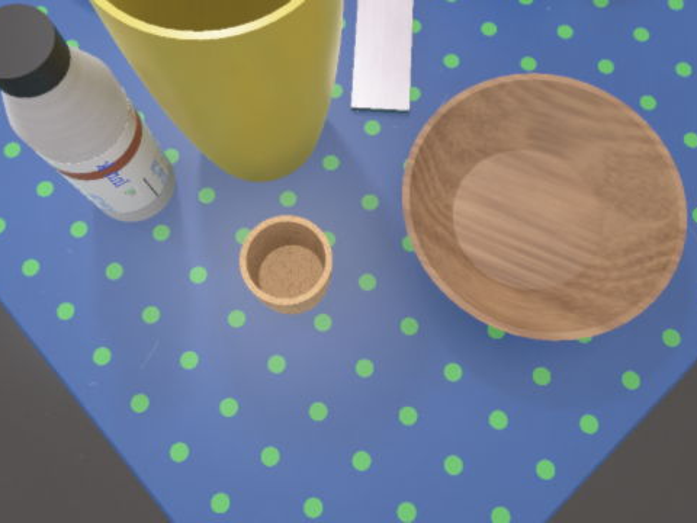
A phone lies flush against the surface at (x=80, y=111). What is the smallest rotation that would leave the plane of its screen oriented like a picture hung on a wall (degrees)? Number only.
21
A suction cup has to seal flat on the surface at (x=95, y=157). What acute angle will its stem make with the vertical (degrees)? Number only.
90
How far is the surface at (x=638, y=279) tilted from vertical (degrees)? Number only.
42
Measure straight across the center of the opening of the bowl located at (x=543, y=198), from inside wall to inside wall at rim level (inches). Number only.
5.2
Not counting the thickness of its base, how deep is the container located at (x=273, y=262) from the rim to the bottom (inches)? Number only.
1.4
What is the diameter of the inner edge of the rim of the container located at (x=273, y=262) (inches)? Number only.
1.5
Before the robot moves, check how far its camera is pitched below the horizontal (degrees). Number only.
75
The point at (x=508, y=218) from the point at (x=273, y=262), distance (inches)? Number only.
5.1
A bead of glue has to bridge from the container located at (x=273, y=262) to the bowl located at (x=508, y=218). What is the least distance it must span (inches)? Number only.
1.5
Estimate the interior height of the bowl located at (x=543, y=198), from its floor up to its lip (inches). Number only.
1.1
